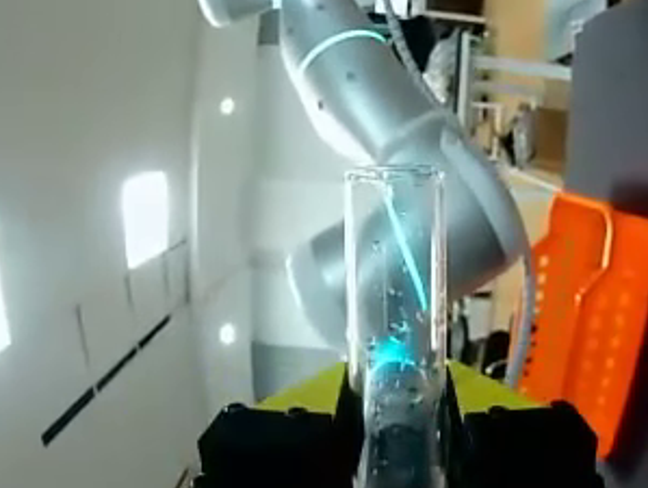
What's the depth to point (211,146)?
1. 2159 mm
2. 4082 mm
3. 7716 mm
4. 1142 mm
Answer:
2
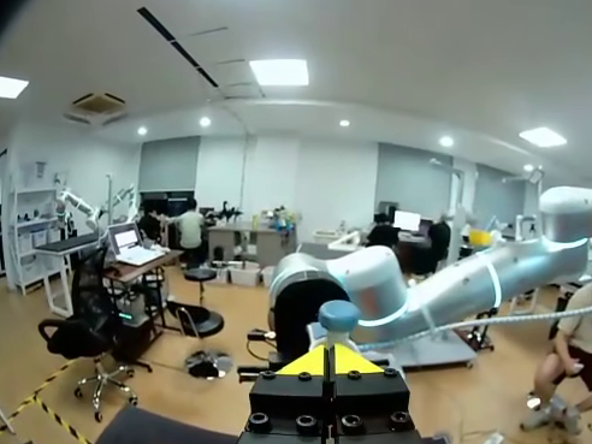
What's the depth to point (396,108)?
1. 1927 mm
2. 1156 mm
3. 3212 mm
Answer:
3
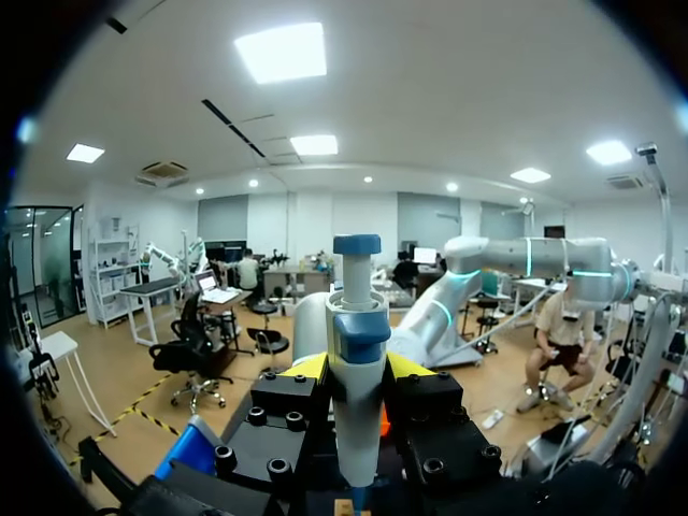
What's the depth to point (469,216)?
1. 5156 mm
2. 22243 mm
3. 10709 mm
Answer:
1
